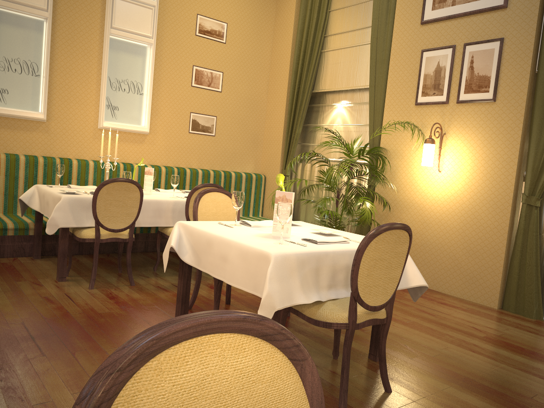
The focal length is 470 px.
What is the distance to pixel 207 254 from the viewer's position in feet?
9.08

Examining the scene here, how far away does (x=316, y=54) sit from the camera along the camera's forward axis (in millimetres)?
6715

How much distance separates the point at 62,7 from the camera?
550cm

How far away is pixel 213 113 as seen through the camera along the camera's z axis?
22.7ft

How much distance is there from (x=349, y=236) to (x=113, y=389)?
266cm

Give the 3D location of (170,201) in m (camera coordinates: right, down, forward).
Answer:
(-0.99, -0.03, 4.60)

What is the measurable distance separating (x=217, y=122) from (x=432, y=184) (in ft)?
10.8

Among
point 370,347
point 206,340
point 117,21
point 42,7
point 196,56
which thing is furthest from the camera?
point 196,56

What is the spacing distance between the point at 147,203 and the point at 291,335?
12.8 feet

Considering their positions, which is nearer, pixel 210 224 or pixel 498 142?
pixel 210 224

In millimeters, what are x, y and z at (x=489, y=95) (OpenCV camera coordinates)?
(2161, -1079, 4679)

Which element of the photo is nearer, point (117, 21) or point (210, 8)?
point (117, 21)

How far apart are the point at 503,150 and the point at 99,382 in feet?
15.6

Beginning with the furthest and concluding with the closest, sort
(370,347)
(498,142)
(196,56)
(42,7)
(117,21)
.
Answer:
(196,56) > (117,21) > (42,7) > (498,142) > (370,347)

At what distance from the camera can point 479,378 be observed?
2897 mm

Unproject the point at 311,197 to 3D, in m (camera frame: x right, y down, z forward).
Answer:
(0.58, -0.09, 6.91)

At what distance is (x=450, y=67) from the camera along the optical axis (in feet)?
16.4

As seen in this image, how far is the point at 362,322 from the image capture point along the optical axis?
2.42 meters

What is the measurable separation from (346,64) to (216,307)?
4.28m

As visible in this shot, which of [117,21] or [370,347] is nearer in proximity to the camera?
[370,347]

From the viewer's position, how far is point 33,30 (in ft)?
17.7

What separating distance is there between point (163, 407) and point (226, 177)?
6417 mm

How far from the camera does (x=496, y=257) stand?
4.60 m
